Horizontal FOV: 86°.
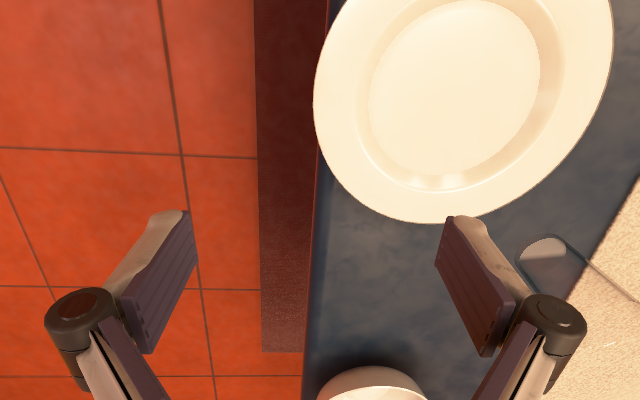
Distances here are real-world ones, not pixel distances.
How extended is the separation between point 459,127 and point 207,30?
0.861 m

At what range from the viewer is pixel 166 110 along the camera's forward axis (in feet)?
3.455

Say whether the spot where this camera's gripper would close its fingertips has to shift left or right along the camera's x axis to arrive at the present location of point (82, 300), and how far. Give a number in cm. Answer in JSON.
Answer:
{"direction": "left", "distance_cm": 6.0}

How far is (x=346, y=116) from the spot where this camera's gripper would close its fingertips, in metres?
0.196

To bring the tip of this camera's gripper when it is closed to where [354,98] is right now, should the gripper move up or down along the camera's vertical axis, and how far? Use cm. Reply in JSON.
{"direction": "up", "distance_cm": 10.4}

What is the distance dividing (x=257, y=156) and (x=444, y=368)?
826mm

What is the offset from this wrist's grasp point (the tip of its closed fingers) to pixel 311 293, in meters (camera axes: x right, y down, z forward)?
(-0.011, 0.109, 0.316)

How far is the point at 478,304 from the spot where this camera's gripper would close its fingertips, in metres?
0.061

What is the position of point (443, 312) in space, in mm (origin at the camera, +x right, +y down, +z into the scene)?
(170, 155, 470)

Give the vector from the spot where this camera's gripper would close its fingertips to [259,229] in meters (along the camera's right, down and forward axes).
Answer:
(-0.225, 0.095, 1.141)

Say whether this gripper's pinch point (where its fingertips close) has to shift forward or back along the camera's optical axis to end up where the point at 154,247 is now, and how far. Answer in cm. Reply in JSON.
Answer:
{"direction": "back", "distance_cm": 2.8}

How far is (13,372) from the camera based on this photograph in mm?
1641

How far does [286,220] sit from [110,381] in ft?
3.902

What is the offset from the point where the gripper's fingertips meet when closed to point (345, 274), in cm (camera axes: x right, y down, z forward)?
(3.2, 7.8, 29.1)

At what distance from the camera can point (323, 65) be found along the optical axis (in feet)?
0.929

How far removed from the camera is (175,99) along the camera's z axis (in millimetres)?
1038

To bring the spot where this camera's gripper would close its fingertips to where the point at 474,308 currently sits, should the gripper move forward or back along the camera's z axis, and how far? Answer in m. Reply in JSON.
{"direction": "back", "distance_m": 0.028}

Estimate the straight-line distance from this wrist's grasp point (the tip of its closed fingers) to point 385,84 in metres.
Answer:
0.217

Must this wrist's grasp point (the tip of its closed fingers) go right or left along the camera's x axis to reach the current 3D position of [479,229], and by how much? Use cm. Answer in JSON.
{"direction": "right", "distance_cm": 5.7}

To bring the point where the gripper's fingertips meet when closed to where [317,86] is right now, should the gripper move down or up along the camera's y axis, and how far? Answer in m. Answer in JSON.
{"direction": "up", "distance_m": 0.111}
